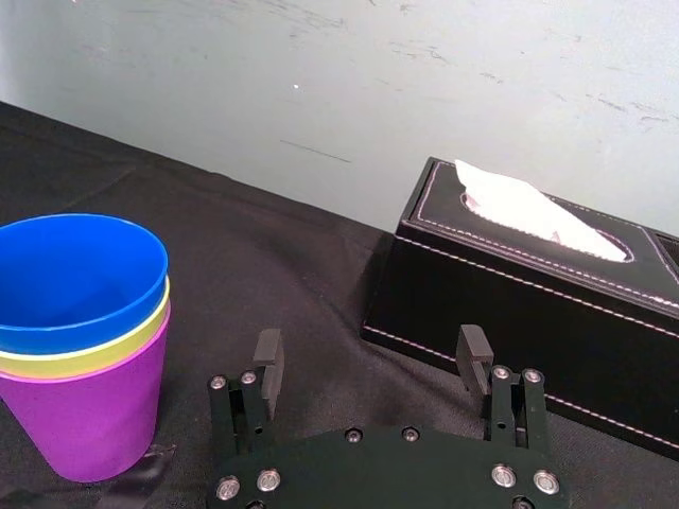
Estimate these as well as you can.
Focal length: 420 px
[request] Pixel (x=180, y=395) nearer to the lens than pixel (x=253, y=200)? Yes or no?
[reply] Yes
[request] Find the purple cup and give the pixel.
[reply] (x=91, y=409)
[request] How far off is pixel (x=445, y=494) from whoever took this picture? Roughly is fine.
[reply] 107mm
